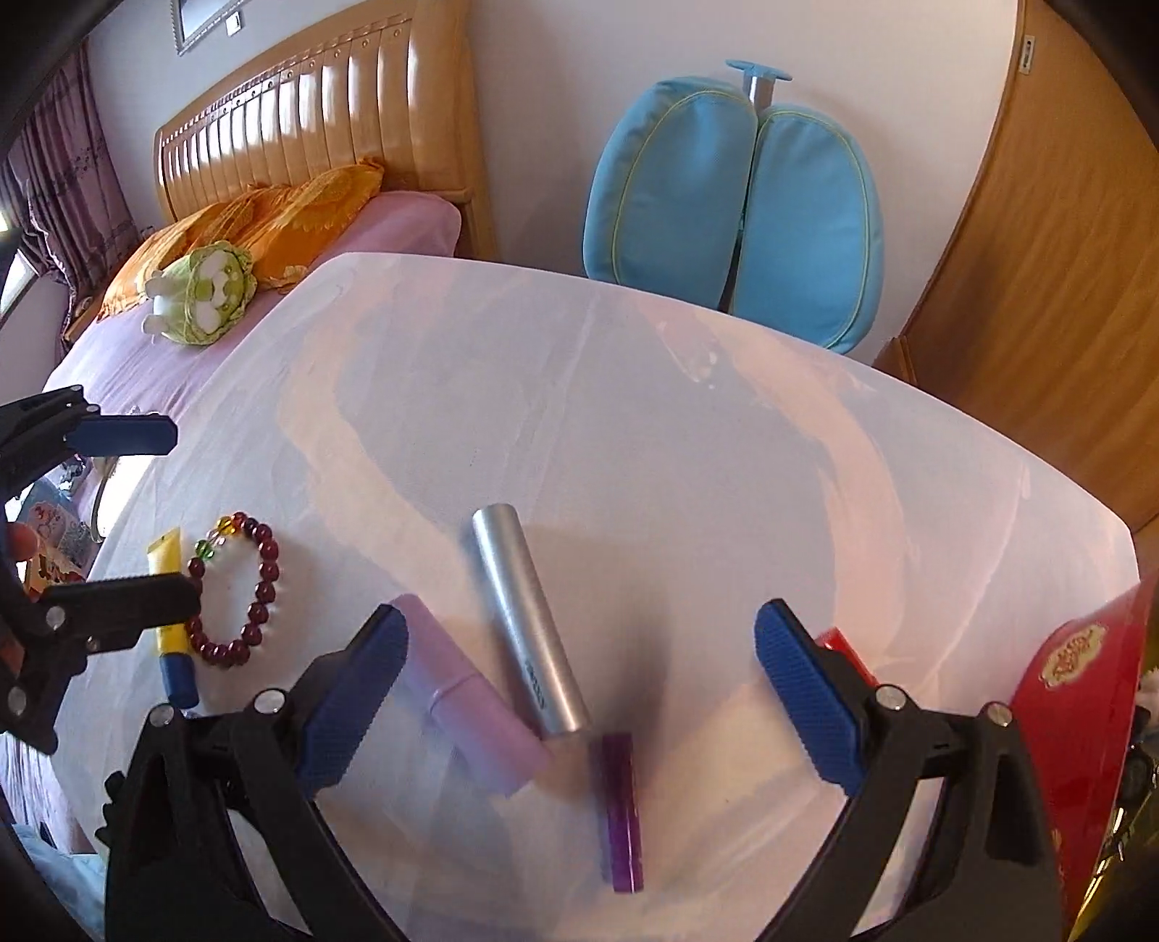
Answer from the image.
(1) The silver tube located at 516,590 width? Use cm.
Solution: 1.6
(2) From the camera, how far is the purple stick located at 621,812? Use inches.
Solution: 4.4
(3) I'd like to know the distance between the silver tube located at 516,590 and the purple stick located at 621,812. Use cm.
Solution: 8.4
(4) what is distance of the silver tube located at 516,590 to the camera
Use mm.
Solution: 145
